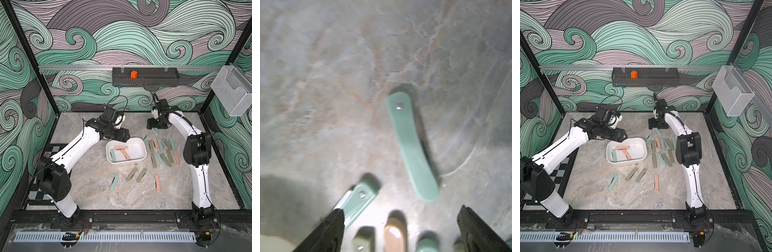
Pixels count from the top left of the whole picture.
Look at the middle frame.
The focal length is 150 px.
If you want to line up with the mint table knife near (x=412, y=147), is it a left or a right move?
Right, I think.
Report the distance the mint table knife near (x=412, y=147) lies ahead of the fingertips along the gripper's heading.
5.6 cm from the fingertips.
